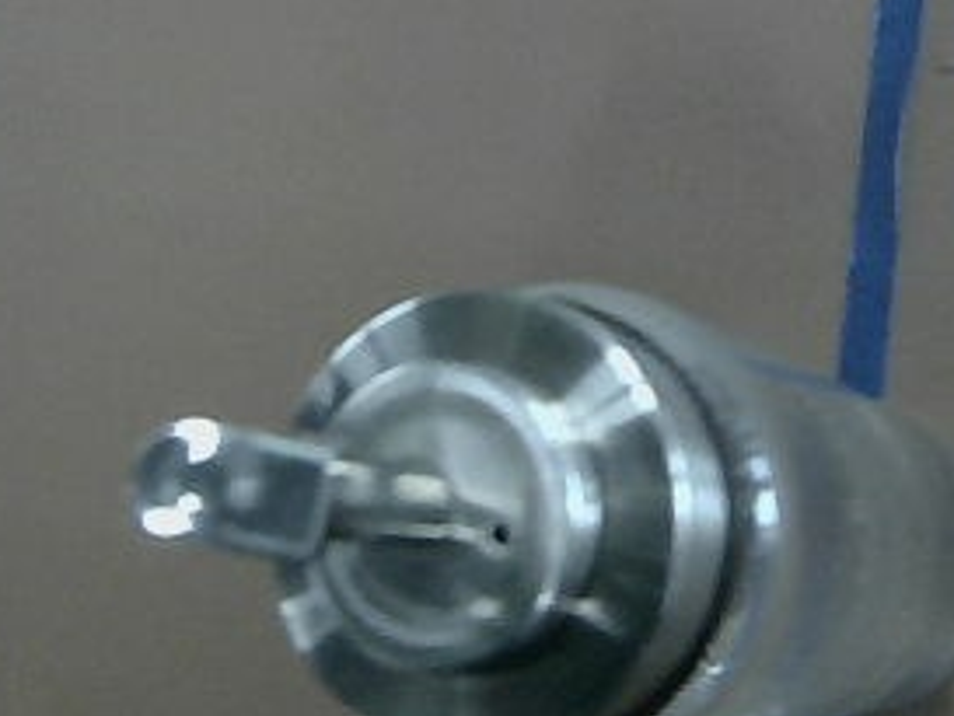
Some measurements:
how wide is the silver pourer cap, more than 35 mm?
yes
